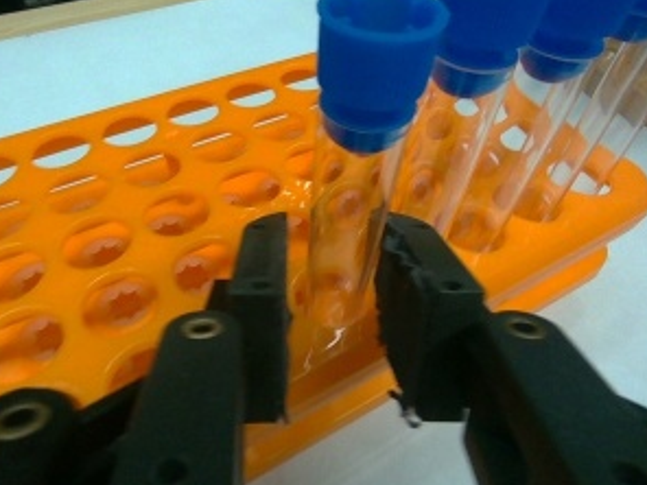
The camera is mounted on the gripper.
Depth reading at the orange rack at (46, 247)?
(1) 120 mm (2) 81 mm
(1)
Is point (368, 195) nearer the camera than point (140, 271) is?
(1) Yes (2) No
(1)
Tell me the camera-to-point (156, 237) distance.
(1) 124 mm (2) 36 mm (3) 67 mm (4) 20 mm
(1)
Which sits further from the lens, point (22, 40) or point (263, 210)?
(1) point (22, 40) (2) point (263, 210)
(1)
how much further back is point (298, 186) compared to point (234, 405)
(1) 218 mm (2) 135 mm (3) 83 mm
(3)
